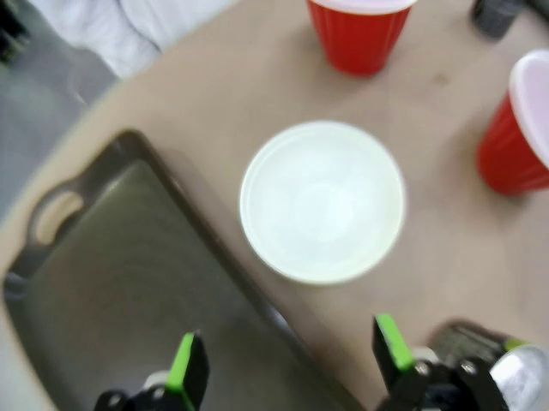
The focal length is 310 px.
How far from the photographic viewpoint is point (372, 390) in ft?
0.714

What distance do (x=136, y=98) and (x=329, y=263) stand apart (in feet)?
0.880

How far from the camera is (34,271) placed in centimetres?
28.7

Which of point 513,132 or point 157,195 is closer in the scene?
point 513,132

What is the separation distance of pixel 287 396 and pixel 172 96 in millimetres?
305

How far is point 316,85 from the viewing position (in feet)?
0.895

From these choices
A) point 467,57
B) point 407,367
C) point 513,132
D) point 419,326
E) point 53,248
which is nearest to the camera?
point 407,367

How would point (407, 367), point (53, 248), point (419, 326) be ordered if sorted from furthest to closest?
point (53, 248) → point (419, 326) → point (407, 367)

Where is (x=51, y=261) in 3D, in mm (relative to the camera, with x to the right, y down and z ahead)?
(-254, 58, 287)

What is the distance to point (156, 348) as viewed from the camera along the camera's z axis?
0.250 meters

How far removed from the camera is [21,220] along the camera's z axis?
309 mm

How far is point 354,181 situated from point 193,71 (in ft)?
0.695

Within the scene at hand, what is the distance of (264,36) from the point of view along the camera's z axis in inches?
11.56

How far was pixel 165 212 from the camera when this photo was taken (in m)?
0.272

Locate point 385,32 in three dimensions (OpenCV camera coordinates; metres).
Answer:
(0.081, -0.129, 0.191)

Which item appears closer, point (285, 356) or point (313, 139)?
point (313, 139)

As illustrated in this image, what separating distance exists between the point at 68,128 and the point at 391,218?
1789mm

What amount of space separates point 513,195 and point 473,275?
0.269 ft

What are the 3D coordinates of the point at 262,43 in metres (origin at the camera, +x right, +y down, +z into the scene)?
(-0.012, -0.174, 0.292)

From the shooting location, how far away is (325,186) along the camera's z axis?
0.681 ft

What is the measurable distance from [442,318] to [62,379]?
15.72 inches

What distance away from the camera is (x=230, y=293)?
9.79 inches

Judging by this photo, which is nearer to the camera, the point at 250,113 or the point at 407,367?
the point at 407,367
